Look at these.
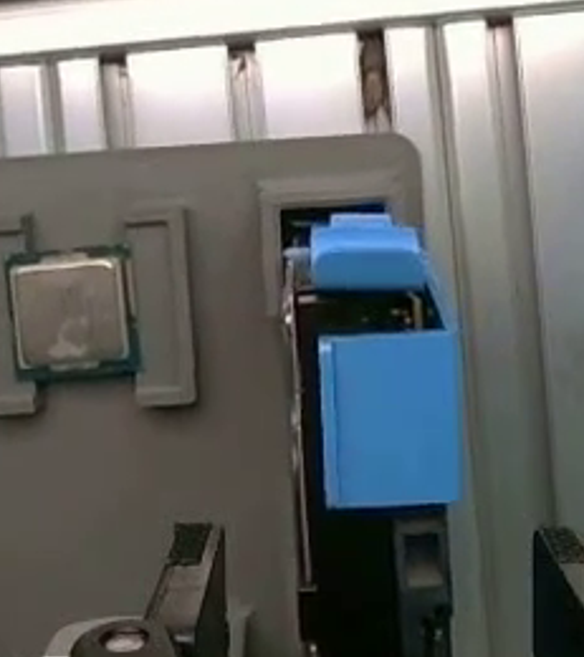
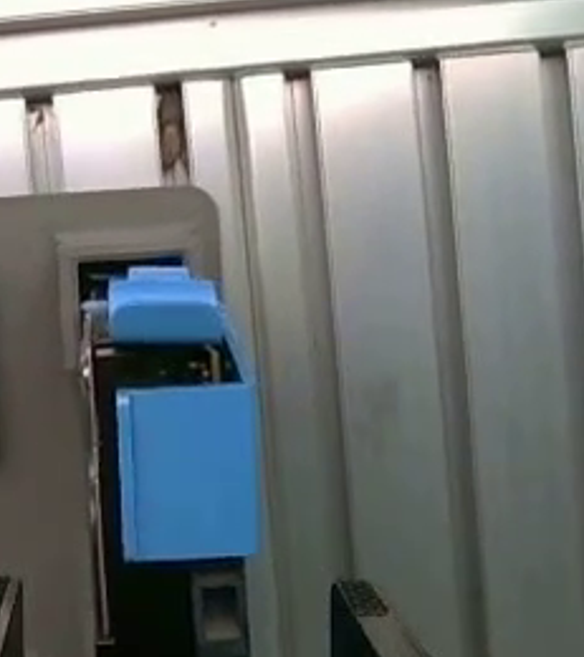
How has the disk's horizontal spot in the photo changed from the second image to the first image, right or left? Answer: right
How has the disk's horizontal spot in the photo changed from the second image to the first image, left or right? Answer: right
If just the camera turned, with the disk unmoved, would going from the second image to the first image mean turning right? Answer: no
